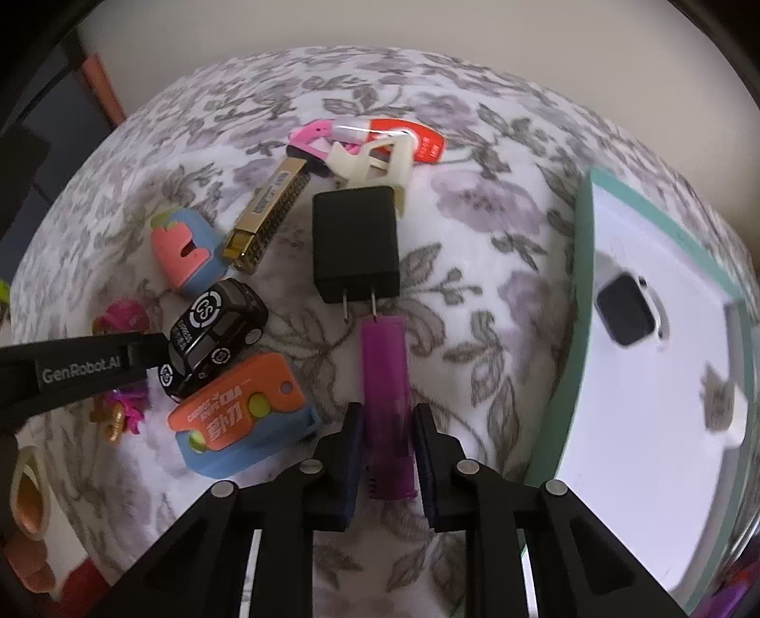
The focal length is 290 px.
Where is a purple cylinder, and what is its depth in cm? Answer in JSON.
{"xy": [386, 395], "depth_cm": 12.1}
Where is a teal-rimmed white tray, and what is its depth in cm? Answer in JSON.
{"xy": [582, 295], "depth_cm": 12.1}
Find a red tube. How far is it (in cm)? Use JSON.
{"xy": [418, 136], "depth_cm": 15.8}
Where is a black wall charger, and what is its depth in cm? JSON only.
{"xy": [355, 243], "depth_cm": 12.5}
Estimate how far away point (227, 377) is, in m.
0.114
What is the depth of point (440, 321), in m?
0.141
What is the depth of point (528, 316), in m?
0.141
